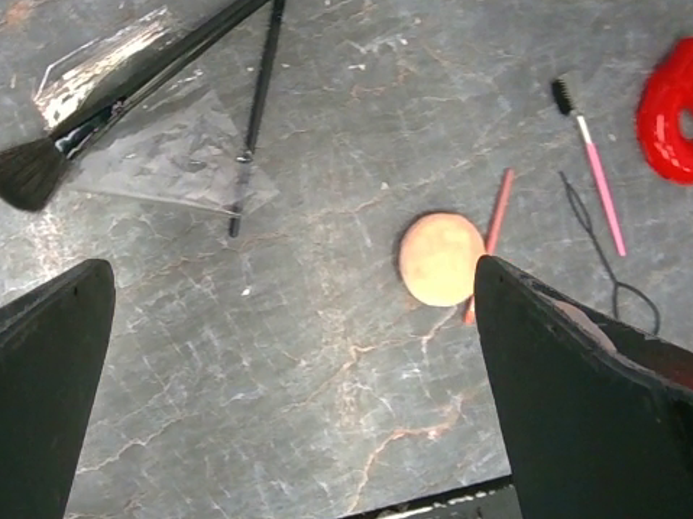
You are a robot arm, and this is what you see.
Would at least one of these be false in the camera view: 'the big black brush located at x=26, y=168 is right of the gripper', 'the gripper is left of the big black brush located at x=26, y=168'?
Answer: yes
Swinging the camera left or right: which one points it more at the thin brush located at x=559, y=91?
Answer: right
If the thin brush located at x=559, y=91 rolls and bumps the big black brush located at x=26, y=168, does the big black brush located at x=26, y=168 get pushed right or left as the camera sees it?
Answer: left
